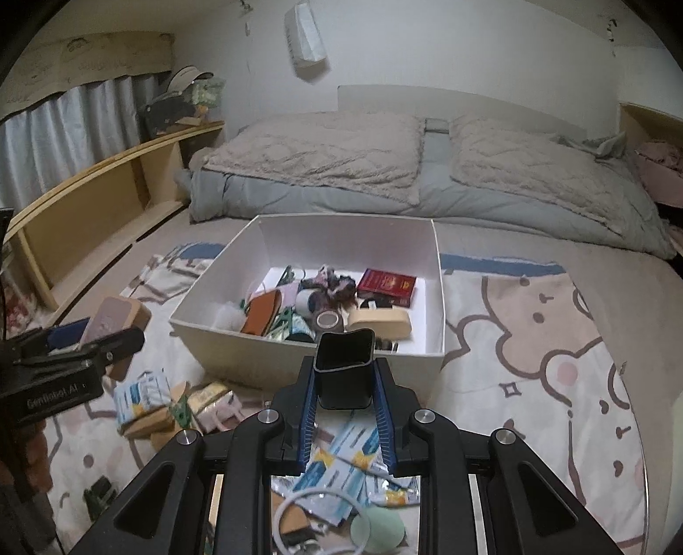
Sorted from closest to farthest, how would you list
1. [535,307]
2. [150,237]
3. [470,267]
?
[535,307]
[470,267]
[150,237]

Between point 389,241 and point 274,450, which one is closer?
point 274,450

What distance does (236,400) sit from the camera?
10.07 inches

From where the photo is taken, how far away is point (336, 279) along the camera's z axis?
1.465 ft

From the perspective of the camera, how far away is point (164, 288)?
486mm

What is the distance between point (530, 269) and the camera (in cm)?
48.2

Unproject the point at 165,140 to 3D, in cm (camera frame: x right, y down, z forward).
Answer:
(-64.6, -52.0, 75.1)

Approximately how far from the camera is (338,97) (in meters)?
0.950

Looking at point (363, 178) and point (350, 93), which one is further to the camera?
point (350, 93)

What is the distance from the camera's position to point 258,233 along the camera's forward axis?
0.475m

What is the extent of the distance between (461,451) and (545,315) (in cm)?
45.5

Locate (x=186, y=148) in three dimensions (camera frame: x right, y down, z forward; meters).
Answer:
(-0.826, -0.706, 1.160)

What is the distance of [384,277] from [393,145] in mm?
530

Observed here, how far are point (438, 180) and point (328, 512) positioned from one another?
80.0 centimetres

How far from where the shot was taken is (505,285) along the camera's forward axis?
0.428 m

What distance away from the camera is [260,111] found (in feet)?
3.382

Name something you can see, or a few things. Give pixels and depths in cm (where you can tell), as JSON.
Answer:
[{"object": "wooden plate", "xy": [118, 317], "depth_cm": 14.8}, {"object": "small black open-topped container", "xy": [343, 368]}, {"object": "white box", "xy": [279, 360], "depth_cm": 25.7}]

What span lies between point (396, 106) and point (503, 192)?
568mm
